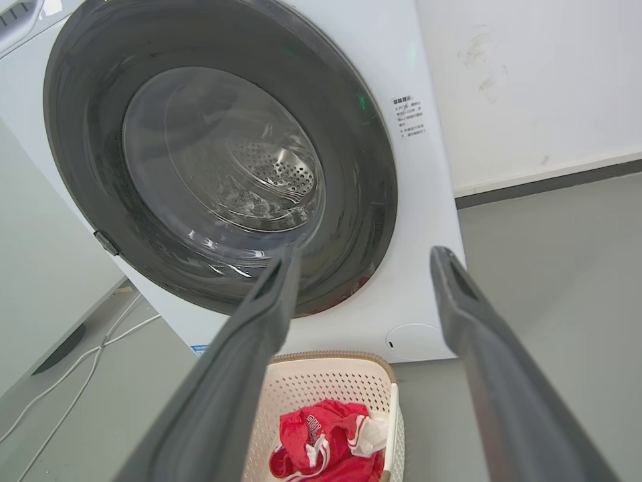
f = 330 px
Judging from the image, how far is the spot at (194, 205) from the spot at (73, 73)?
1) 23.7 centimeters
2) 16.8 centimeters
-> 1
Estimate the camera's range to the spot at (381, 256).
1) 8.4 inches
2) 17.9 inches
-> 2
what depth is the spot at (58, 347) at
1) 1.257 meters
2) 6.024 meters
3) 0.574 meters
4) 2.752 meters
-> 1
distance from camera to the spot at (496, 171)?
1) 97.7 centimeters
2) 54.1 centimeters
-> 1
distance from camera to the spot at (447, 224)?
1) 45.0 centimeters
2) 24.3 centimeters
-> 1
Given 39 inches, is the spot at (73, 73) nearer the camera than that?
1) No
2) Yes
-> 2
